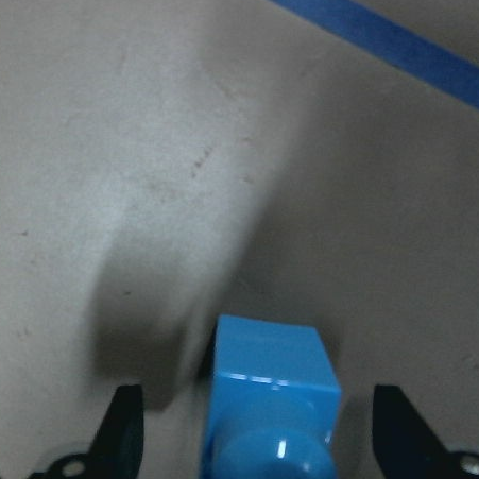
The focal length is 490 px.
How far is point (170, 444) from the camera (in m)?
0.17
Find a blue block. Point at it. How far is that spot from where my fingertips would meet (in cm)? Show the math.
Where the fingertips would meet: pixel (262, 402), depth ~ 16.0 cm
Blue block: pixel (275, 398), depth ~ 12.0 cm
Ahead = object depth - fingertip depth = 12.0 - 16.0 = -4.0 cm
Right of the fingertips ~ 0.0 cm
Down from the fingertips ~ -1.5 cm
Total distance = sqrt(ahead**2 + right**2 + down**2) = sqrt((-4.0)**2 + 0.0**2 + (-1.5)**2) = 4.3 cm
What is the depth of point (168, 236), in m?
0.15
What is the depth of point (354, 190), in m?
0.15
